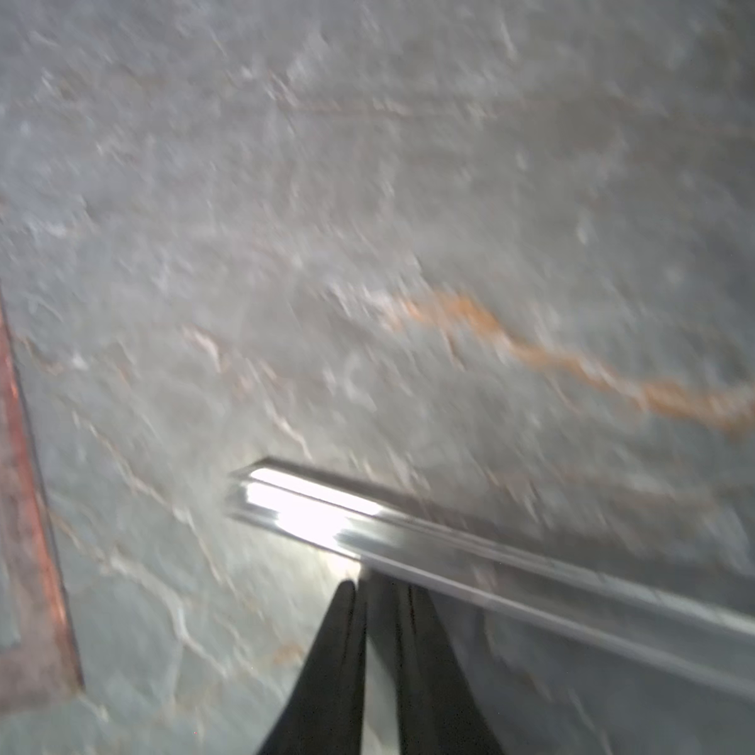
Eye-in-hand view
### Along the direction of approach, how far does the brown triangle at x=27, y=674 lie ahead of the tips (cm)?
approx. 1.0 cm

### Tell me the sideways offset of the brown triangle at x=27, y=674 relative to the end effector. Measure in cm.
left by 10.1 cm

